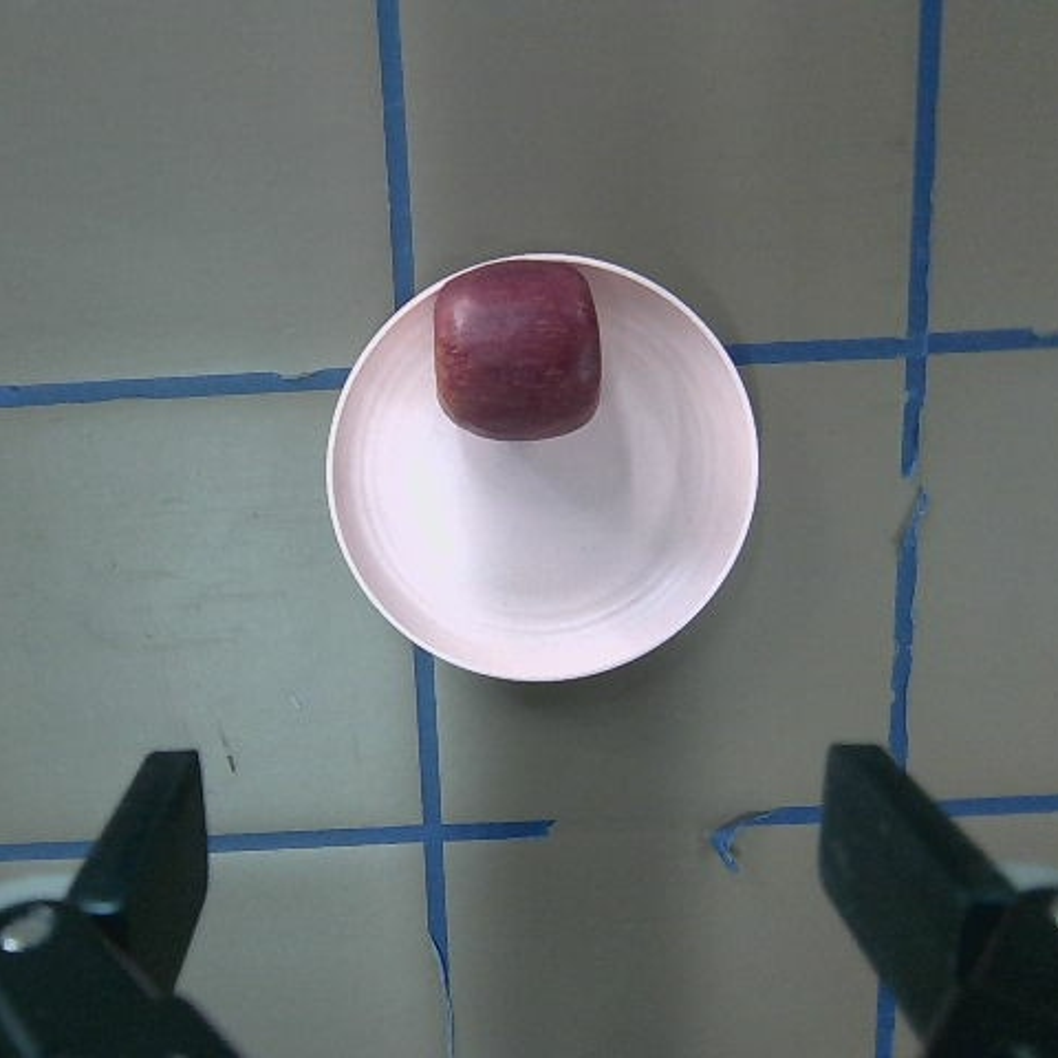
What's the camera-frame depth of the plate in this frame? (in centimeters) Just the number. 49.9
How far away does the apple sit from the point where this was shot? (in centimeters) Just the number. 40.4
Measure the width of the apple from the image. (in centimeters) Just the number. 6.5
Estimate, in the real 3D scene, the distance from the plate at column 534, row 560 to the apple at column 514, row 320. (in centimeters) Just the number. 13.7
